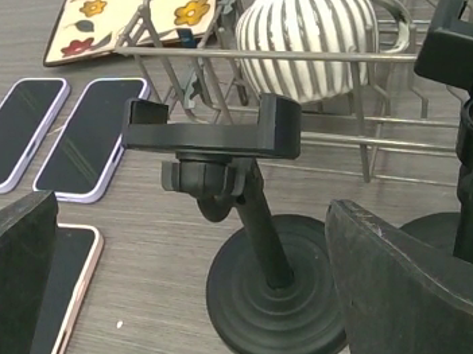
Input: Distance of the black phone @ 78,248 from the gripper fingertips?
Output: roughly 0.310 m
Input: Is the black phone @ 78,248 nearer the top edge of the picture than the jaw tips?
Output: no
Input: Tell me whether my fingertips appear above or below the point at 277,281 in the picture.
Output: above
